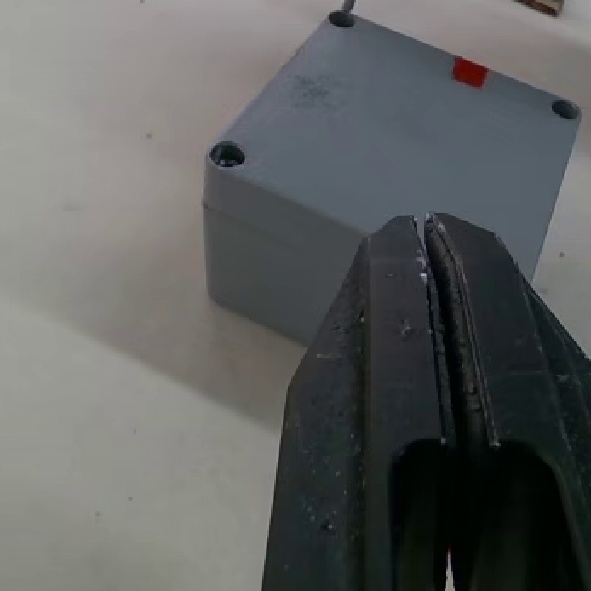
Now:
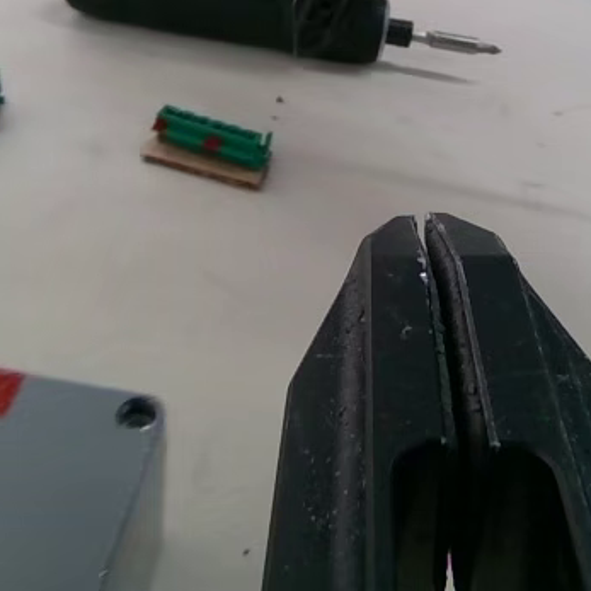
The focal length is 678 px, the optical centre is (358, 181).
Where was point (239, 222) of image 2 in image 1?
[545, 37]
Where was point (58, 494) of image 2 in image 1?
[524, 142]
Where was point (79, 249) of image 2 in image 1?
[424, 33]
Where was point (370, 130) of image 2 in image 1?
out of view
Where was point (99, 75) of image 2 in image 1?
out of view
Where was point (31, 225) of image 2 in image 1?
[386, 9]
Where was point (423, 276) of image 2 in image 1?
on the gripper
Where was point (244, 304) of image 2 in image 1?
hidden
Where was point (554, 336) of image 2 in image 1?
on the gripper
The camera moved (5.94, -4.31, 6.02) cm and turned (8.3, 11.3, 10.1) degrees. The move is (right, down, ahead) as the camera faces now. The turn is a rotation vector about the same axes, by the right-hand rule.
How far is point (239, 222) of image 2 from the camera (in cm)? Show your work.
Same point in image 1: (545, 37)
Lens distortion: small
Without the rotation = (545, 37) rotated by (-8.3, -11.3, -10.1) degrees = (387, 122)
Shift in x = 387 - 239 = 148 px
Pixels from centre = 387 - 358 = 29 px
Depth = (focal length * move right - pixels from centre * move ahead) / shift = (678 * 5.94 - 29 * 6.02) / 148 = (4027.32 - 174.58) / 148 = 3852.74 / 148 = 26.0 cm
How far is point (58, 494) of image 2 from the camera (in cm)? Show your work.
Same point in image 1: (524, 142)
Lens distortion: small
Without the rotation = (524, 142) rotated by (-8.3, -11.3, -10.1) degrees = (387, 224)
Shift in x = 387 - 58 = 329 px
Pixels from centre = 387 - 358 = 29 px
Depth = (focal length * move right - pixels from centre * move ahead) / shift = (678 * 5.94 - 29 * 6.02) / 329 = (4027.32 - 174.58) / 329 = 3852.74 / 329 = 11.7 cm
